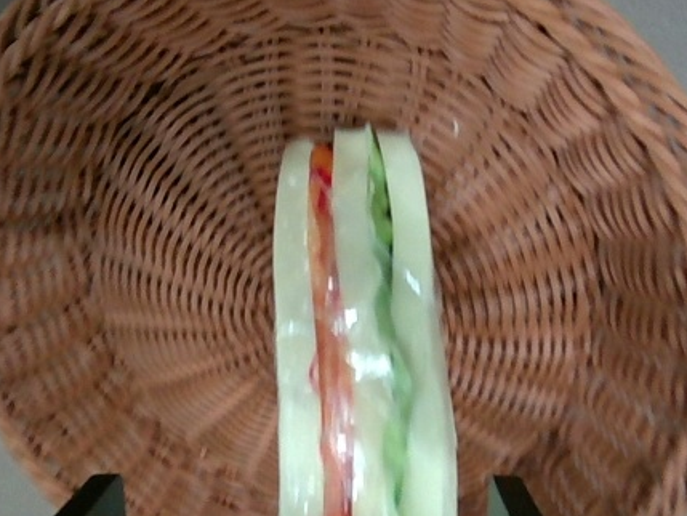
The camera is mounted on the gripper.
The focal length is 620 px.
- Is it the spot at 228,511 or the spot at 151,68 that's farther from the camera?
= spot at 228,511
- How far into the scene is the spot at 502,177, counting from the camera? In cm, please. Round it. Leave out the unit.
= 22
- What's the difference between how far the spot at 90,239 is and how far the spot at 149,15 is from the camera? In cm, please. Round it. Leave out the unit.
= 6
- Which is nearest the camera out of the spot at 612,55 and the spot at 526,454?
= spot at 612,55
